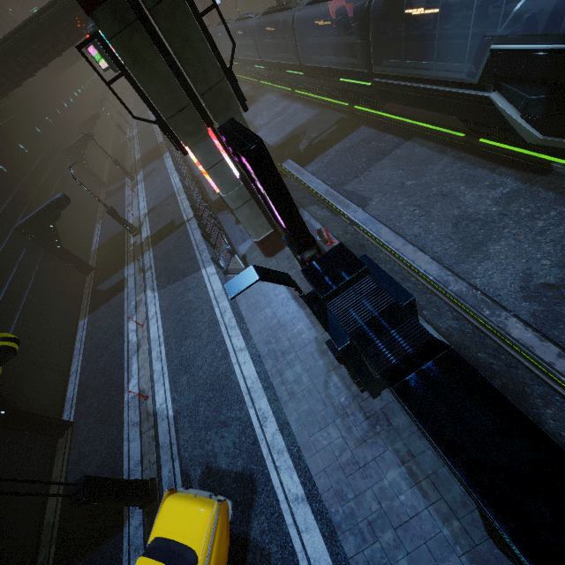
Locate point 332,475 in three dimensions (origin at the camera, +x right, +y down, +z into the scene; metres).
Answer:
(1.26, 4.87, 7.14)

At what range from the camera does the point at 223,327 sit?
1173cm

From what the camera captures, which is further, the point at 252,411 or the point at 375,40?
the point at 375,40

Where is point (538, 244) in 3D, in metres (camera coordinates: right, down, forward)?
(8.45, -1.26, 9.30)

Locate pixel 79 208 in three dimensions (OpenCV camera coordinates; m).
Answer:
(-18.86, -6.83, 26.19)

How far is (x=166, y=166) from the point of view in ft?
90.8

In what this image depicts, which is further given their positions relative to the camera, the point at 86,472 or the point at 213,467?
the point at 86,472

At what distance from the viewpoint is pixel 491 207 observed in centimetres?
1084

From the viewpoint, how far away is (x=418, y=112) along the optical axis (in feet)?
50.1

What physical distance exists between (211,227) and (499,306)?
1335 centimetres

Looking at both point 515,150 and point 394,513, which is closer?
point 394,513

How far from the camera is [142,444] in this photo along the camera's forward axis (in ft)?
33.1

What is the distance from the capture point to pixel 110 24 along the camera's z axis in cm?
677

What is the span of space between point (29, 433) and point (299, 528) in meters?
11.3

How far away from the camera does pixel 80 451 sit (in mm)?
11195

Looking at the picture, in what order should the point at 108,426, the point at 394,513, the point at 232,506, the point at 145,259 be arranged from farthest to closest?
the point at 145,259, the point at 108,426, the point at 232,506, the point at 394,513

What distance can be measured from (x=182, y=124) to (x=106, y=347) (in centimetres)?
1173

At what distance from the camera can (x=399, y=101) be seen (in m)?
14.4

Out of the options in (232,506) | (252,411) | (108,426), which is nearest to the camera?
(232,506)

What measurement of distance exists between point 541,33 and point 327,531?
1699 cm

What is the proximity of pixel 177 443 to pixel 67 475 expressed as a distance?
5211 mm

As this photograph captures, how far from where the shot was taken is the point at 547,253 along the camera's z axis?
902 cm

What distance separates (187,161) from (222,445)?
24.2 m
